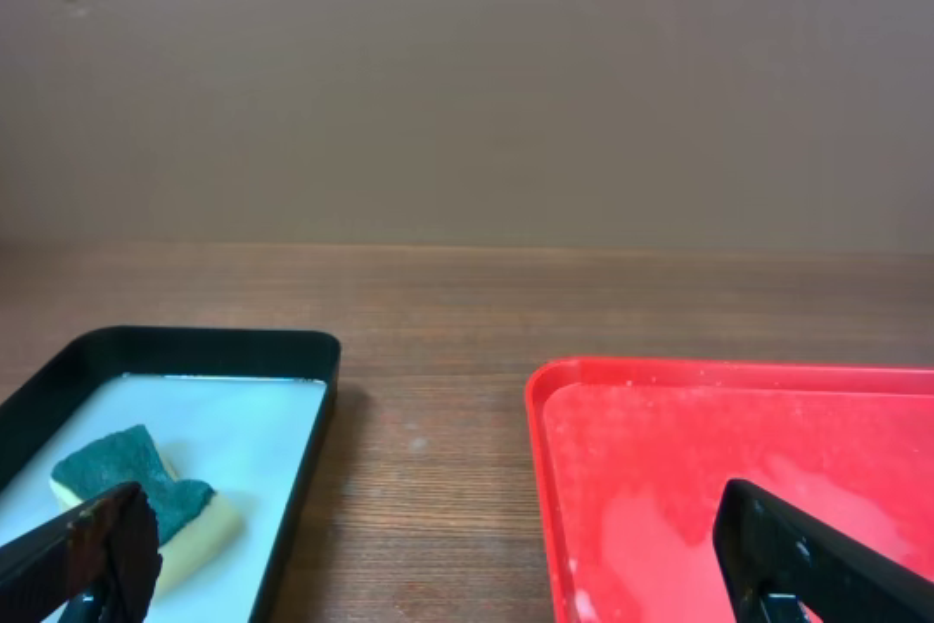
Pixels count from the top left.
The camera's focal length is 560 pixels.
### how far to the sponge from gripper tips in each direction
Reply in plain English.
About 113 mm left, 134 mm down and 124 mm forward.

